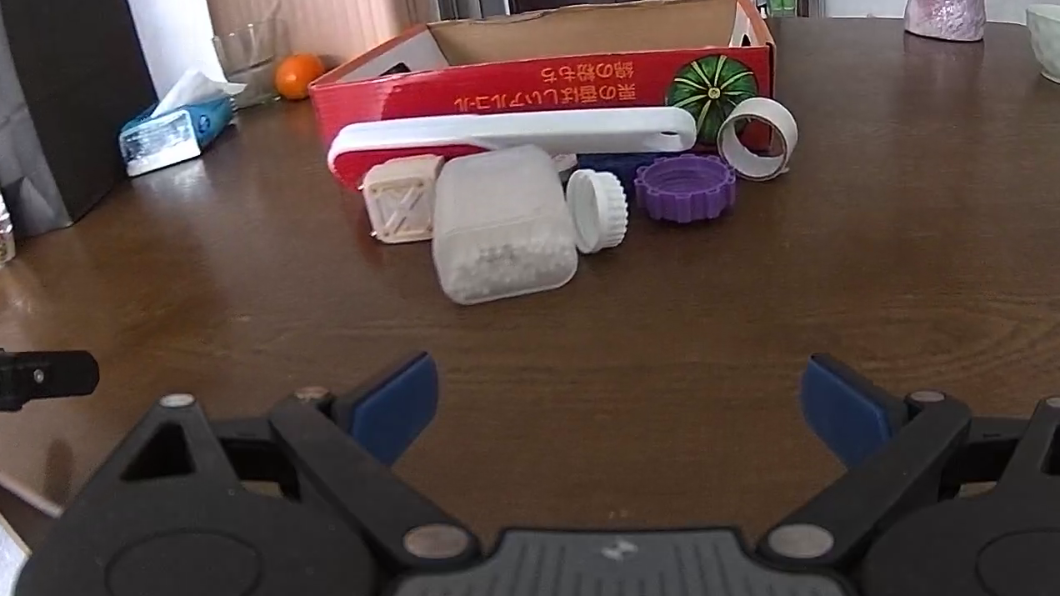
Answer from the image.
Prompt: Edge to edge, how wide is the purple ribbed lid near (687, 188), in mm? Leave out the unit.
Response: 51

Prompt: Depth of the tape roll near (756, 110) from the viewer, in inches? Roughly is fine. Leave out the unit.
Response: 14

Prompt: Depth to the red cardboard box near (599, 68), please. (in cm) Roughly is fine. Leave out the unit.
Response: 38

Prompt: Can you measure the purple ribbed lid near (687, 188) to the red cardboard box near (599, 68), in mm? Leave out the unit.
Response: 112

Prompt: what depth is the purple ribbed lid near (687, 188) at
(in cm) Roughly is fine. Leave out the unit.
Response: 31

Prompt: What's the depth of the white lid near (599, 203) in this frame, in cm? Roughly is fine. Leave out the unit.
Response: 28

